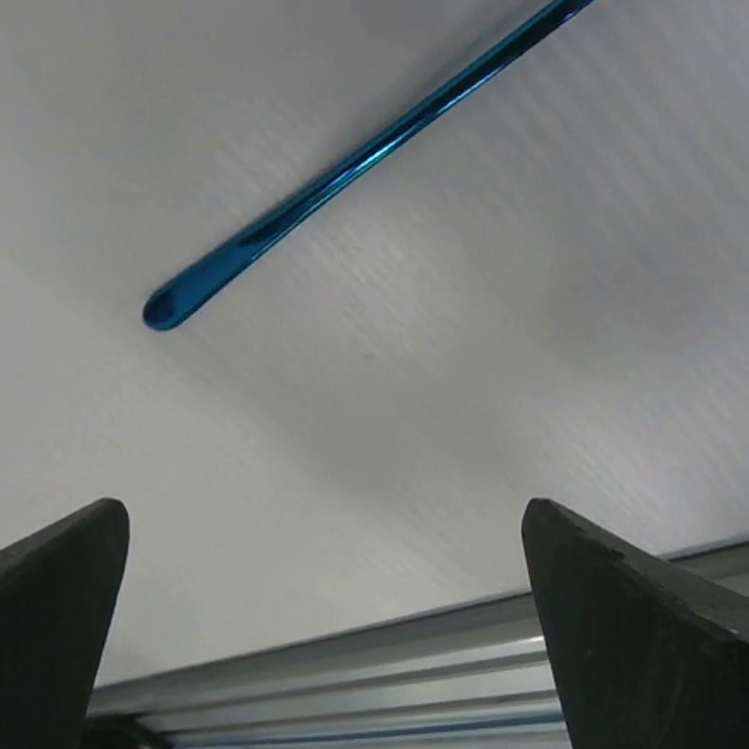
**Question:** I need to line up with the thin blue metallic utensil at (209, 274). How far sideways, in centimeters? Just the number. Use signs: + is right.
**Answer:** -3.1

**Question:** Determine if the end effector, advanced 14 centimetres along its pointing direction, would still be short of the thin blue metallic utensil at (209, 274).
**Answer:** Nope

